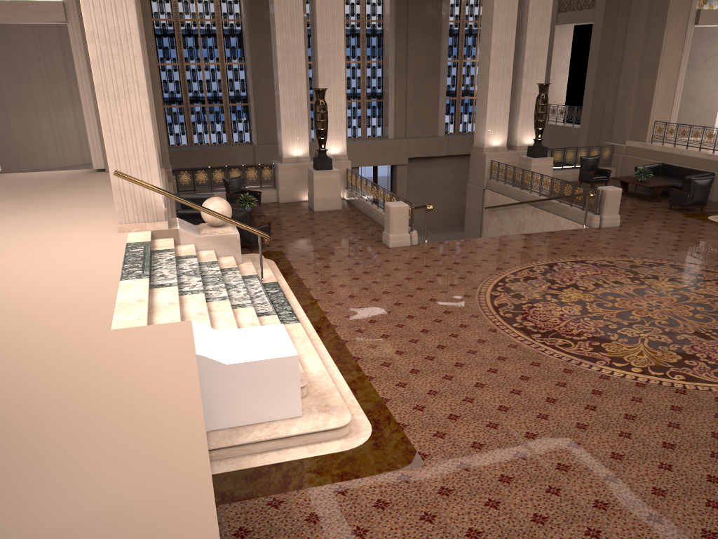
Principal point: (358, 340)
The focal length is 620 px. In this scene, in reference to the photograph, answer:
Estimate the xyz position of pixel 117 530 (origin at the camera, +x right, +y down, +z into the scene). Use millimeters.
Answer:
(-1332, 1046, 3407)

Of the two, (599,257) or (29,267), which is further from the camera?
(599,257)

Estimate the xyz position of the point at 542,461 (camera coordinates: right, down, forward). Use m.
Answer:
(1.66, 1.09, 5.59)

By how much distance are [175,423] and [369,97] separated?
2131 centimetres

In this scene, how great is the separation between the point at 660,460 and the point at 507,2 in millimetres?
14574

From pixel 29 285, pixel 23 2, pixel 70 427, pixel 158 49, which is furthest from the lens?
pixel 158 49

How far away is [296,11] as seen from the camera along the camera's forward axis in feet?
48.7

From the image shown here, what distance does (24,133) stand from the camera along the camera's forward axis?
2059 cm

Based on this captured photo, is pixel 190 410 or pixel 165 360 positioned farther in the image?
pixel 165 360

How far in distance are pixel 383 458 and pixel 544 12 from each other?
1545cm

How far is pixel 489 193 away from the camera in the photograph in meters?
17.5

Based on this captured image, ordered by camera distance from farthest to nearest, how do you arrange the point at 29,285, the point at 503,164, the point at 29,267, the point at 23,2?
the point at 503,164 > the point at 23,2 > the point at 29,267 > the point at 29,285

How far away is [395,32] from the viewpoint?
22.1m

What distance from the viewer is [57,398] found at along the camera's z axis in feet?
15.6

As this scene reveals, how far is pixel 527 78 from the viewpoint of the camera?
17.1 metres

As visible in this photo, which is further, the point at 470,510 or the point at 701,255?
the point at 701,255

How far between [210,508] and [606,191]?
39.7ft

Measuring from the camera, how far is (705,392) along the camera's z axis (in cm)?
671

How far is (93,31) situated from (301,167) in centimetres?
790

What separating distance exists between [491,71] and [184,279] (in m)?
12.3

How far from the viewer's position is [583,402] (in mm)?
6545

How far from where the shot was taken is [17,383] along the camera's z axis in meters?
5.01

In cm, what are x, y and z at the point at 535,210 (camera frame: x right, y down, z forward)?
(439, -324, 1537)
